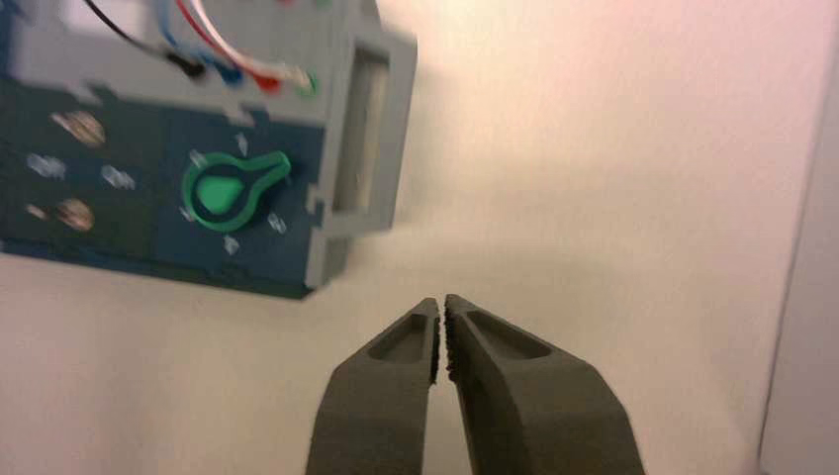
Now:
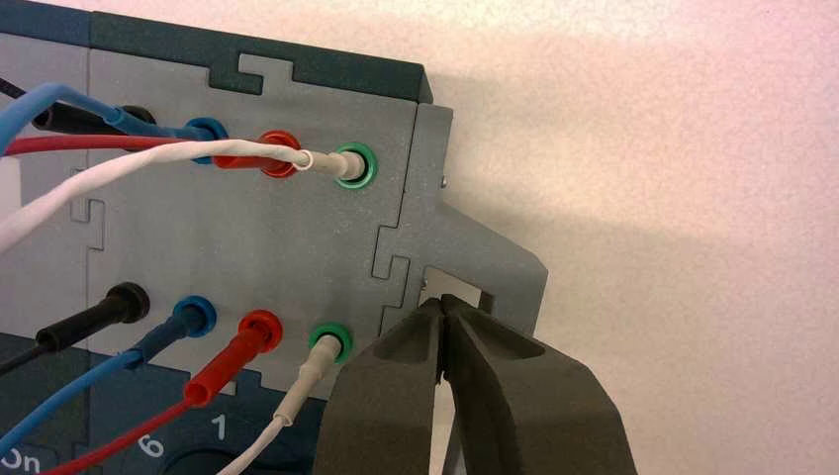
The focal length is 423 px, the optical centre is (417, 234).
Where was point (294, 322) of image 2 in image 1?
[288, 76]
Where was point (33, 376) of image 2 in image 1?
[139, 121]
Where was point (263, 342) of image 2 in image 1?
[273, 81]
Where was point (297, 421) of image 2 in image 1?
[288, 136]
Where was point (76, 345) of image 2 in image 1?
[167, 100]
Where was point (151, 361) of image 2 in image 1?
[209, 106]
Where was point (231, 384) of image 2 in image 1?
[252, 116]
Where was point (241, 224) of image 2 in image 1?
[264, 26]
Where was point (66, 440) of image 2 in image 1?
[153, 161]
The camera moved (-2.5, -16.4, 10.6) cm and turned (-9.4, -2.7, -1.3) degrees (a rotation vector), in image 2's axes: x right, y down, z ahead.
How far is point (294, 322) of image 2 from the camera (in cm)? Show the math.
In image 1: (288, 76)
Lens distortion: small
With the camera's turn undone = (288, 76) rotated by (9.4, 2.7, 1.3) degrees = (305, -9)
Disparity in y = -9 - 322 = -331 px
Pixels from centre = -9 - 234 = -243 px
Depth = (focal length × move down - pixels from centre × move ahead) / disparity = (423 × (-16.4) - (-243) × 10.6) / (-331) = (-6937.2 - (-2575.8)) / (-331) = -4361.4 / (-331) = 13.2 cm
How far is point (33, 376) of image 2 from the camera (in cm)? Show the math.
In image 1: (139, 121)
Lens distortion: small
With the camera's turn undone = (139, 121) rotated by (9.4, 2.7, 1.3) degrees = (155, 41)
Disparity in y = 41 - 376 = -335 px
Pixels from centre = 41 - 234 = -193 px
Depth = (focal length × move down - pixels from centre × move ahead) / disparity = (423 × (-16.4) - (-193) × 10.6) / (-335) = (-6937.2 - (-2045.8)) / (-335) = -4891.4 / (-335) = 14.6 cm
